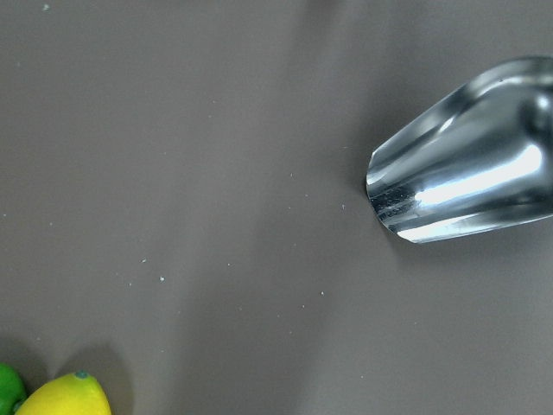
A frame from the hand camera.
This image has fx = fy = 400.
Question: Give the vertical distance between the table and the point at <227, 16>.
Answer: Roughly 0.0 centimetres

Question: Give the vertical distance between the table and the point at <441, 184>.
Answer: Roughly 1.5 centimetres

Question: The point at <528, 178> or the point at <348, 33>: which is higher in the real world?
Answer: The point at <528, 178>

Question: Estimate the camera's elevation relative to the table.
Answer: Roughly 29.0 centimetres

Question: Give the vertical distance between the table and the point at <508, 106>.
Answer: Roughly 2.4 centimetres

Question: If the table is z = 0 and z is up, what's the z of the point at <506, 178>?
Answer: Roughly 2.0 centimetres

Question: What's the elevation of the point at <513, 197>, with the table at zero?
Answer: Roughly 2.0 centimetres

